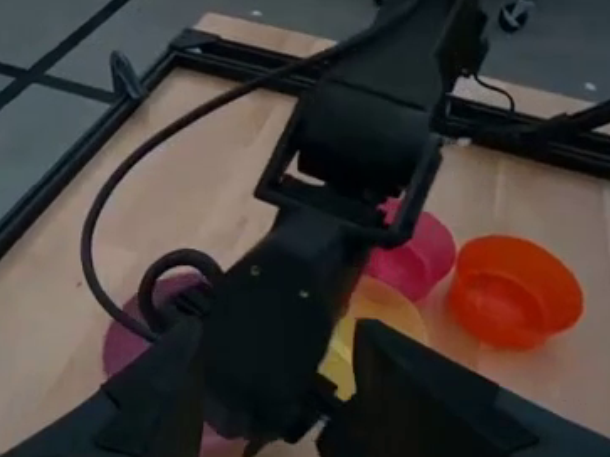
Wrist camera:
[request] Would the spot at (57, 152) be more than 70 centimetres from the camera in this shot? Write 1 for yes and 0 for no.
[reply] 1
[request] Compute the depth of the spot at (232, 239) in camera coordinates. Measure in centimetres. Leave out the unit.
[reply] 60
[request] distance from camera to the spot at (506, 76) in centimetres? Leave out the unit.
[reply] 254
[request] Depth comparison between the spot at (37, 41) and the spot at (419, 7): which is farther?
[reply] spot at (37, 41)
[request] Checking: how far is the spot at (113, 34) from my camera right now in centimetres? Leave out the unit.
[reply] 244
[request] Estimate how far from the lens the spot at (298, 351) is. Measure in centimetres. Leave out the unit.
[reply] 25
